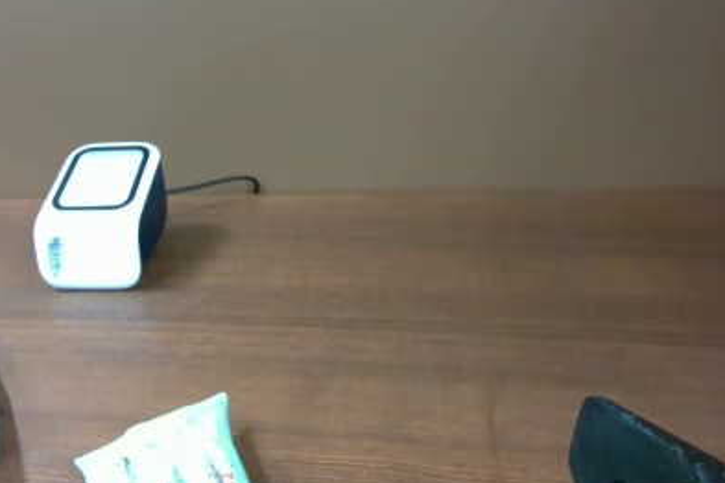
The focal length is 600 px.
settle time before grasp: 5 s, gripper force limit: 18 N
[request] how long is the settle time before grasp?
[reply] The settle time before grasp is 5 s.
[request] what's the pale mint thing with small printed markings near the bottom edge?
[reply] It looks like a small soft plastic packet, partly cut off by the frame.
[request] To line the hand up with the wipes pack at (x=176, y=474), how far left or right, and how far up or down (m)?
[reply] Left 0.051 m, down 0.159 m
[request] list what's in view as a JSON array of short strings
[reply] ["white and dark blue boxy device", "black cable", "mint green packet", "dark object at lower right", "brown wood-grain surface", "plain wall or panel"]
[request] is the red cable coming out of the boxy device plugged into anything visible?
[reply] The cable is black, and no plug is visible.
